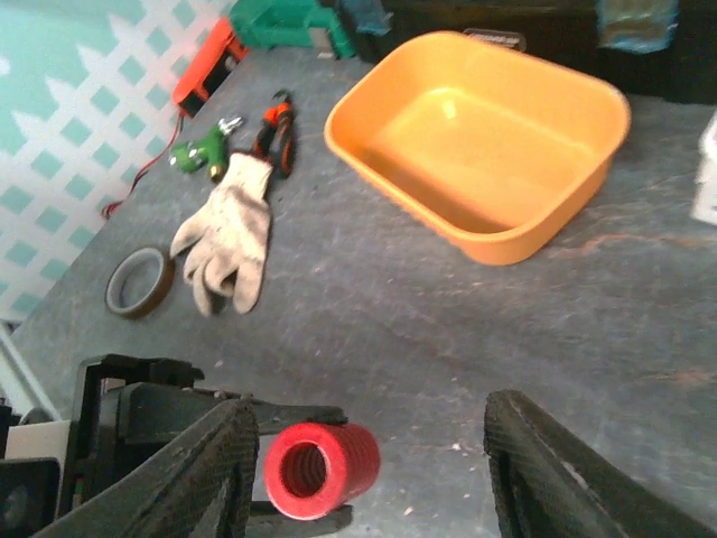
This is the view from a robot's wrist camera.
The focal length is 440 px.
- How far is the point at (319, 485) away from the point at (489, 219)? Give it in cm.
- Roughly 28.8 centimetres
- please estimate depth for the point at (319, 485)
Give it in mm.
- Roughly 149 millimetres
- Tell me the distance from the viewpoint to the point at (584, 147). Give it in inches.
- Roughly 14.3 inches
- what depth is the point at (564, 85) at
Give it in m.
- Roughly 0.338 metres
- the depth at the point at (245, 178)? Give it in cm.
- Roughly 49.6 centimetres
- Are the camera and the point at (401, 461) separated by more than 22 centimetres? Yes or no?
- Yes
